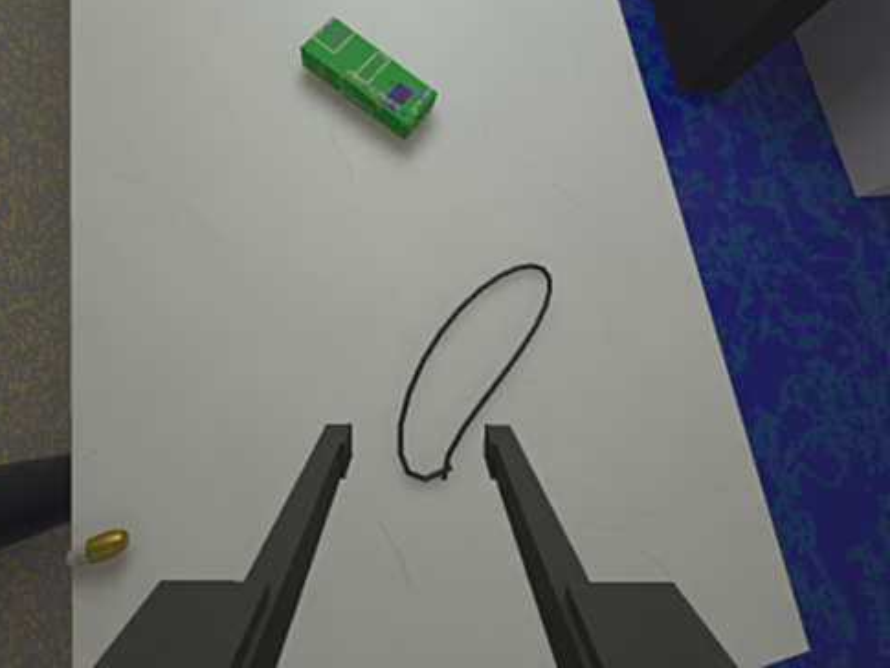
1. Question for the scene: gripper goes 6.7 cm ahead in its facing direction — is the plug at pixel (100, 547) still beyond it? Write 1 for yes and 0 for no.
1
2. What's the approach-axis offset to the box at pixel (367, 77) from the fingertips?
~30 cm
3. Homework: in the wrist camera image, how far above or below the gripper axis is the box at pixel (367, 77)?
up: 22 cm
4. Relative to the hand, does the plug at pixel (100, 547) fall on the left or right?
left
